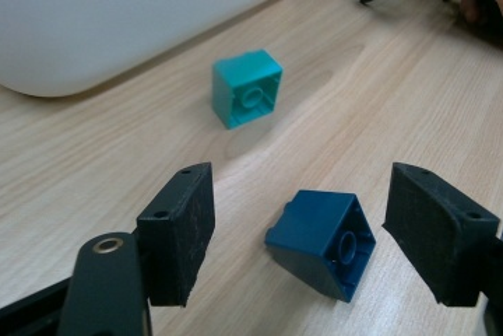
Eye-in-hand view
Query: Please report the distance between the lens and the dark blue block. (Unit: inches) Leave out the unit.
Result: 4.4
Query: 4 in: is the dark blue block wider than that? Write 1 for yes and 0 for no.
Result: 0
